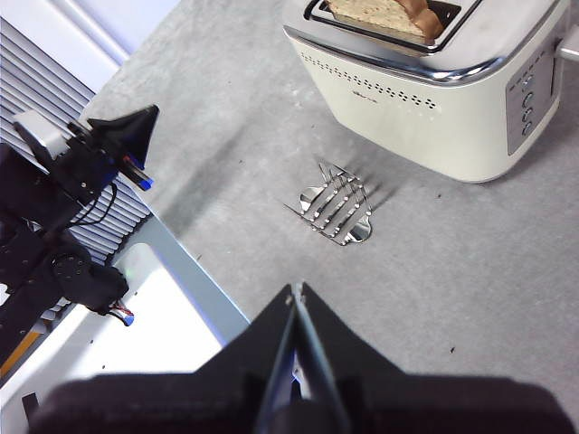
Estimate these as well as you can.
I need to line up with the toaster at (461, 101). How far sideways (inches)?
Right 5.0in.
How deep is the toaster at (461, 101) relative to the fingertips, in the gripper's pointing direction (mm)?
Roughly 224mm.
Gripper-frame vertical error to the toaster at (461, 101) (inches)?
Up 1.6in.
